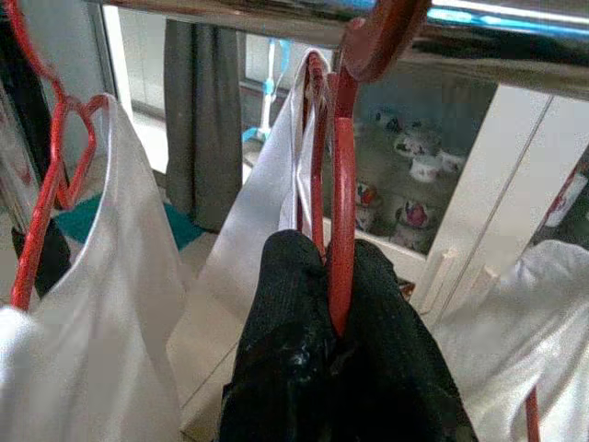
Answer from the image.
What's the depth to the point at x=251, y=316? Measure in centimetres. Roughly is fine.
7 cm
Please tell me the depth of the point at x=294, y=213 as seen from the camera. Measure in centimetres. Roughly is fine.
15 cm
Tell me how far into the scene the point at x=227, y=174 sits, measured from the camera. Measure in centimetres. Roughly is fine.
113 cm
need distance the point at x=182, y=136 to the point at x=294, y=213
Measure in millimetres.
1020 mm
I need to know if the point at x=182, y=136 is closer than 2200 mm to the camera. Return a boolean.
True
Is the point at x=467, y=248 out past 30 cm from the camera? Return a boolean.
True
